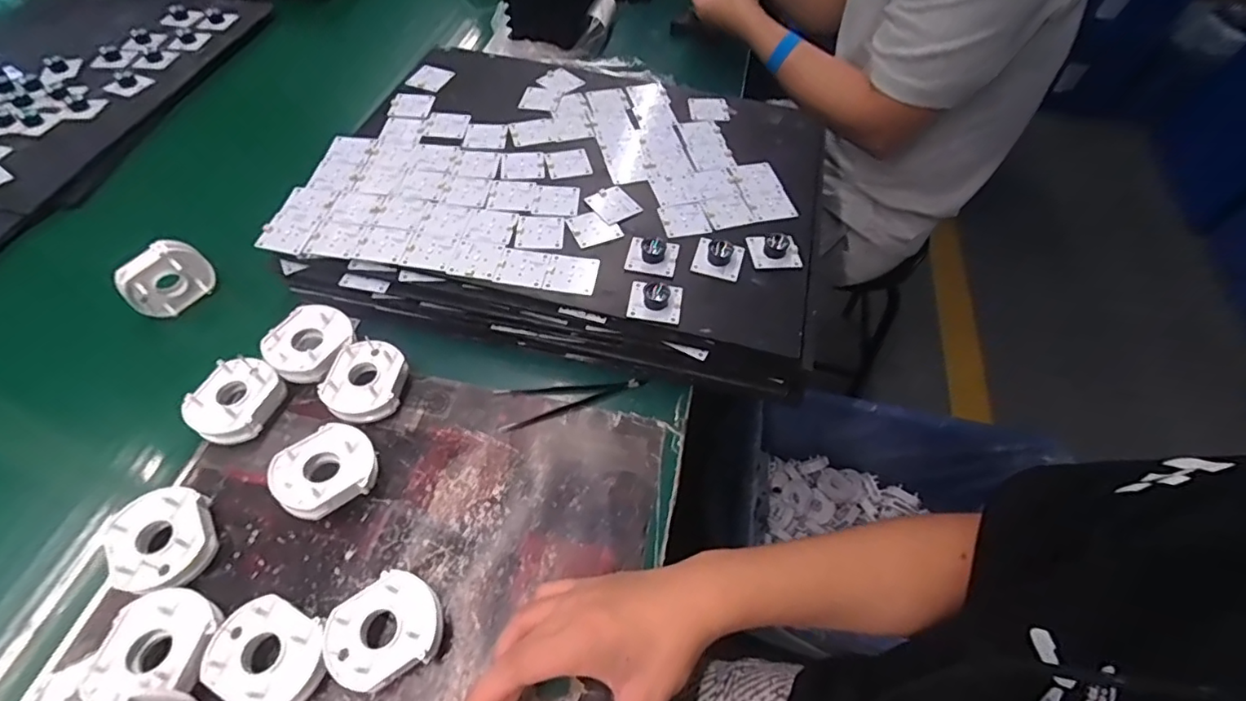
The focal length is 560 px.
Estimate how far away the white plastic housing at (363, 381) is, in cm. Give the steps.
Edges: (318, 384), (405, 384)
Physical size ≈ 7.5 cm
Size in the image = 405 - 318 = 87 px
Distance from the camera = focal length * physical size / size in the image = 560 * 7.5 / 87 = 48.3 cm
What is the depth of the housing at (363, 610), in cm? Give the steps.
Edges: (329, 674), (436, 594)
Physical size ≈ 9.0 cm
Size in the image = sqrt((436 - 329)^2 + (674 - 594)^2) = 134 px
Distance from the camera = focal length * physical size / size in the image = 560 * 9.0 / 134 = 37.6 cm
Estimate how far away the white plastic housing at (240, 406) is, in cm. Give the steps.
Edges: (270, 365), (201, 437)
Physical size ≈ 8.3 cm
Size in the image = sqrt((270 - 201)^2 + (437 - 365)^2) = 100 px
Distance from the camera = focal length * physical size / size in the image = 560 * 8.3 / 100 = 46.5 cm
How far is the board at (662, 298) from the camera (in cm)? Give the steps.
Edges: (629, 298), (681, 306)
Physical size ≈ 4.5 cm
Size in the image = sqrt((681 - 629)^2 + (306 - 298)^2) = 53 px
Distance from the camera = focal length * physical size / size in the image = 560 * 4.5 / 53 = 47.5 cm
